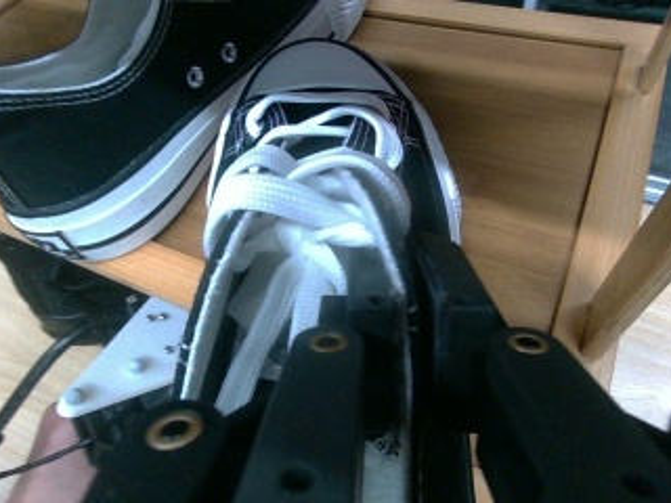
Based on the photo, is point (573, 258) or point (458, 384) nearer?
point (458, 384)

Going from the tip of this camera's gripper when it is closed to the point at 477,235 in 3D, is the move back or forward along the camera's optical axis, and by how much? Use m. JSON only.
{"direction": "forward", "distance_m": 0.068}

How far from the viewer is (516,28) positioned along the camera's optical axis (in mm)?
244

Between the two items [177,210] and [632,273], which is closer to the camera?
[632,273]

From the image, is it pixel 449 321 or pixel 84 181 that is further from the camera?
pixel 84 181

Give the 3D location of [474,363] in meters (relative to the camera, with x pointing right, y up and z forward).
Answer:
(0.023, -0.019, 0.075)

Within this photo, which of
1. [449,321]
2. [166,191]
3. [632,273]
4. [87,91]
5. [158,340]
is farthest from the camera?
[158,340]

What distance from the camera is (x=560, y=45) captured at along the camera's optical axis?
233 mm

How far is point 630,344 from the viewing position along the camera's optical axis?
1.067 feet

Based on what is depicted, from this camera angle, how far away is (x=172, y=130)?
0.19m

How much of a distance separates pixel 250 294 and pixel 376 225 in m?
0.04

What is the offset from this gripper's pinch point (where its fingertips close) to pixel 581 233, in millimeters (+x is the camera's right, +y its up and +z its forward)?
(80, 13, 57)

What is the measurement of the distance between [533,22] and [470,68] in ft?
0.16

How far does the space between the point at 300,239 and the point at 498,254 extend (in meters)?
0.10

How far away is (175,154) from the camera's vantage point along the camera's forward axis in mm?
192

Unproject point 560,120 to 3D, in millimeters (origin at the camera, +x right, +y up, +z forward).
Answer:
(104, 61, 206)

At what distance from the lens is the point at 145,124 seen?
0.18 m

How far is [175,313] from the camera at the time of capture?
0.25m

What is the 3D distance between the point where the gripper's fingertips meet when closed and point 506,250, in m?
0.08

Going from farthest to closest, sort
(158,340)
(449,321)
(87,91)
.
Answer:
(158,340), (87,91), (449,321)

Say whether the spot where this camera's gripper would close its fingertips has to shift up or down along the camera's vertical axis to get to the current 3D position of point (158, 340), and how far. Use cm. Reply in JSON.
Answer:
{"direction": "down", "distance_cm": 3.8}

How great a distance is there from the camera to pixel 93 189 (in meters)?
0.17

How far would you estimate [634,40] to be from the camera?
221 millimetres

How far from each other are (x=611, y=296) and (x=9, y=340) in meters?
0.47

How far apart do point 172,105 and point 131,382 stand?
0.12 m

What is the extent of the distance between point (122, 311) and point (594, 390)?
0.25 meters

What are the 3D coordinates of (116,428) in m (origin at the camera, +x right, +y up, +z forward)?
(-0.115, -0.093, 0.244)
